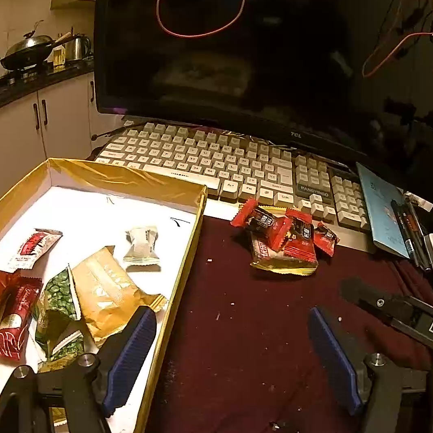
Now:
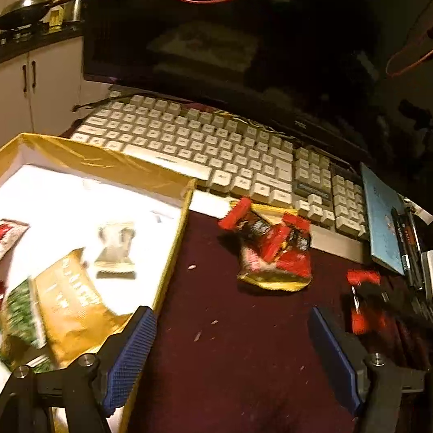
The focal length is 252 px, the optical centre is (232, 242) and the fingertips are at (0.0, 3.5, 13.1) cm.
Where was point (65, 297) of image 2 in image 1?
[99, 281]
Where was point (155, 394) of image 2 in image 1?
[178, 372]
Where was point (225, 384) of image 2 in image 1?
[243, 358]
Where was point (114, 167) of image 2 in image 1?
[134, 183]
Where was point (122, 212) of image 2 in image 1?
[144, 220]
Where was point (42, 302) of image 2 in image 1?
[77, 286]
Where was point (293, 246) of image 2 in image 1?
[297, 235]
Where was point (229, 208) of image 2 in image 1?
[238, 210]
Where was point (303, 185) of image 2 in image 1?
[304, 187]
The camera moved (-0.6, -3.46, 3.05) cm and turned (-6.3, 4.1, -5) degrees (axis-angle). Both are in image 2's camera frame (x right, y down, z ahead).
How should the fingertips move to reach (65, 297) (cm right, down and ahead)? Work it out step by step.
Match in image 1: (99, 281)
Lens distortion: too large to triangulate
Depth by eye: about 13.8 cm
Right of the camera: about -11.1 cm
Down from the camera: about 3.6 cm
Offset = (right, down, depth) - fingertips = (-11.1, 3.6, 13.8) - (0.0, 3.5, 13.1) = (-11.1, 0.1, 0.7) cm
Would closing now pinch that exact spot? no
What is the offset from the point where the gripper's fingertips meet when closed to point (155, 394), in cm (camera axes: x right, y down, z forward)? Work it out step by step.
Match in image 1: (178, 372)
Lens distortion: too large to triangulate
Depth by eye: about 14.7 cm
Right of the camera: about -5.3 cm
Down from the camera: about 10.6 cm
Offset = (right, down, depth) - fingertips = (-5.3, 10.6, 14.7) - (0.0, 3.5, 13.1) = (-5.3, 7.1, 1.6) cm
Would closing now pinch that exact spot? no
